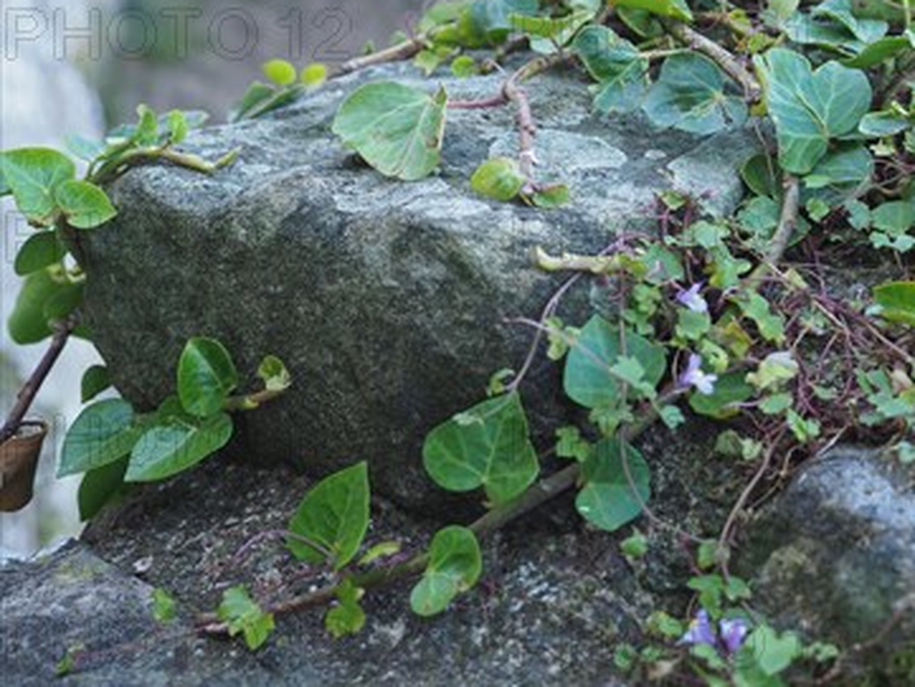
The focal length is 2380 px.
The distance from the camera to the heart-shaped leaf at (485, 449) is 973 mm.
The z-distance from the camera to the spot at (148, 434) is 1062 mm.
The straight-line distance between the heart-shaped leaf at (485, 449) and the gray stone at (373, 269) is 101 mm.
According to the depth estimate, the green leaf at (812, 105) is 1069 mm from the camera.
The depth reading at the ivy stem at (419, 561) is 987 mm.
